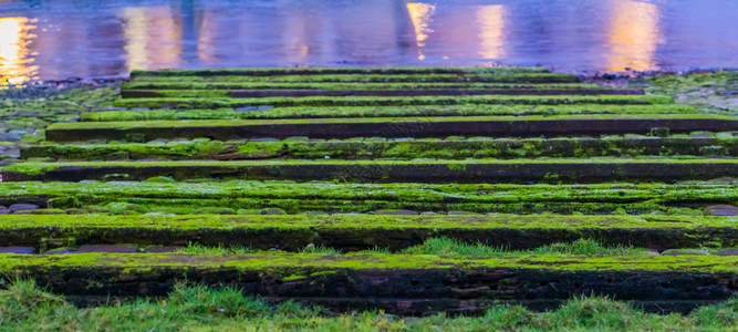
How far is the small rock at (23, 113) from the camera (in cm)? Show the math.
Endpoints: (8, 113), (38, 113)
Real size ≈ 36.8 cm
Size in pixels = 38 - 8 = 30 px
Focal length ≈ 630 px
Depth = focal length * real size / size in pixels = 630 * 36.8 / 30 = 772.8 cm
